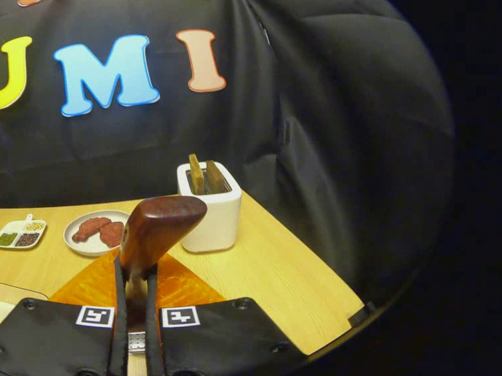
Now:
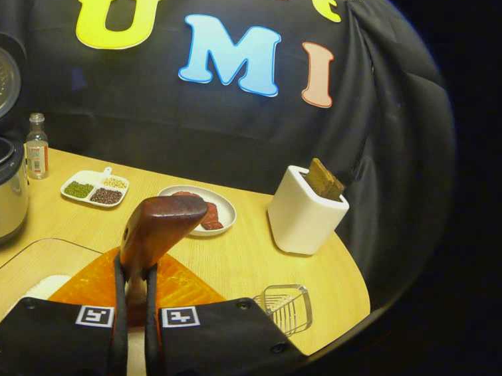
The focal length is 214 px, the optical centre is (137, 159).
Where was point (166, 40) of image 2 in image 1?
[44, 82]
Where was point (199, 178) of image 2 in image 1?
[114, 199]
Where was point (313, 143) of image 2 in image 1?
[224, 126]
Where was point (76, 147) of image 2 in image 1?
[5, 202]
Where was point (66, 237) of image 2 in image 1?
[0, 279]
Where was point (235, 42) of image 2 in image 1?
[104, 62]
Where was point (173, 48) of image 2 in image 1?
[52, 88]
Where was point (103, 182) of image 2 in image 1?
[25, 228]
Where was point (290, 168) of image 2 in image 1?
[179, 169]
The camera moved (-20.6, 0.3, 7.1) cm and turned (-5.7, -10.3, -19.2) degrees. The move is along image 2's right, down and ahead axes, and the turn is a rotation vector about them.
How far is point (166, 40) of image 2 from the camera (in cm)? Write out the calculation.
Same point in image 1: (44, 82)
Lens distortion: too large to triangulate
Estimated depth ≈ 64.4 cm
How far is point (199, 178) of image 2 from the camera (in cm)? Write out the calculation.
Same point in image 1: (114, 199)
Lens distortion: too large to triangulate
Estimated depth ≈ 80.9 cm
